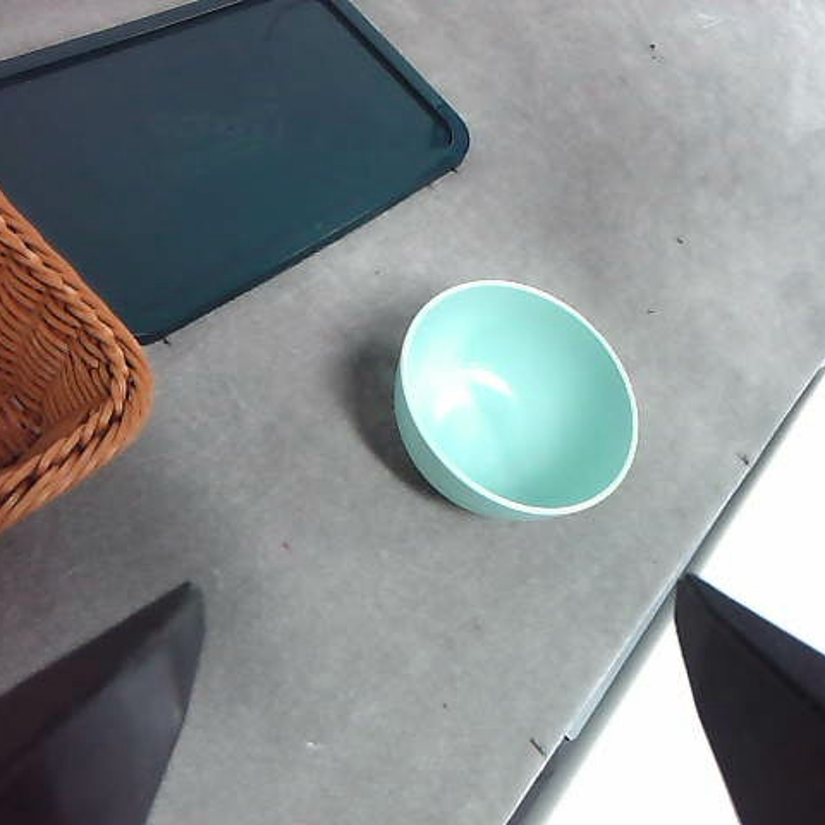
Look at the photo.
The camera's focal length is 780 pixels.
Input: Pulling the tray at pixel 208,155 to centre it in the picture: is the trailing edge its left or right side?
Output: left
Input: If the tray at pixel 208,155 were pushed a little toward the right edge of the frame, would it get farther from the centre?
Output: no
